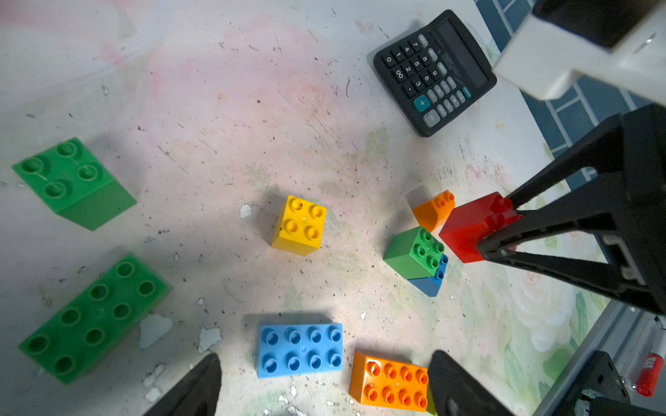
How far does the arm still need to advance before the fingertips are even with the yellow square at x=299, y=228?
3.3 in.
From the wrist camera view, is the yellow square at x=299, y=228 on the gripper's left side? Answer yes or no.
Yes.
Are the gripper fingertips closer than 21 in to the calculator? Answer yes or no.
Yes.
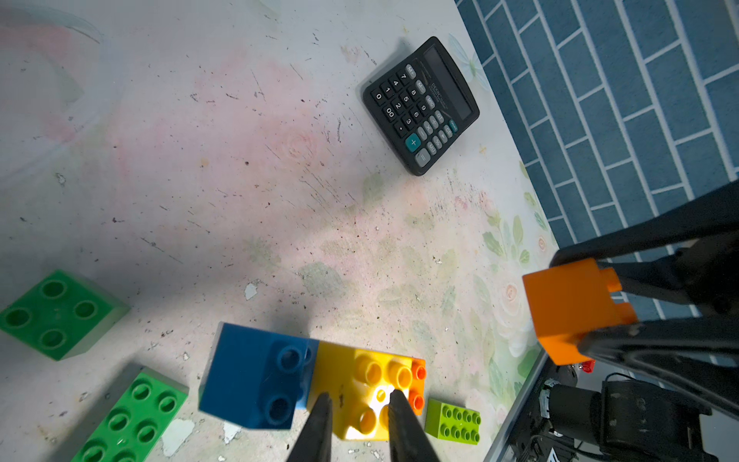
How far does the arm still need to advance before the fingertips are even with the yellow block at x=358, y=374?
0.2 in.
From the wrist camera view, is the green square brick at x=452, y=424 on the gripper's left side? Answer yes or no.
No.
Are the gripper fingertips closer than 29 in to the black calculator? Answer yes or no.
Yes.
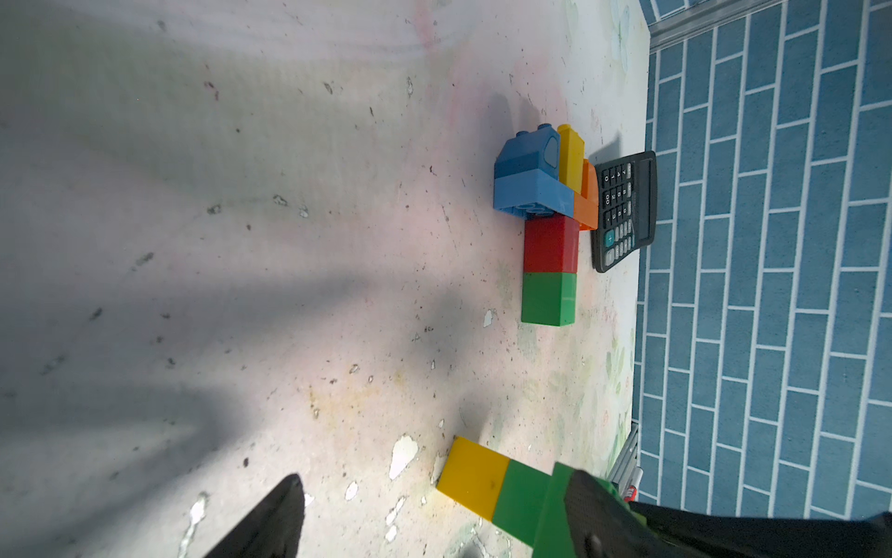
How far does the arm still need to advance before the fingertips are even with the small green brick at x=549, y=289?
6.0 in.
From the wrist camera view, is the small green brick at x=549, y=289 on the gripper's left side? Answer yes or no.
No.
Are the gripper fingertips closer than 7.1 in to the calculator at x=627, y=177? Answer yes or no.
No.
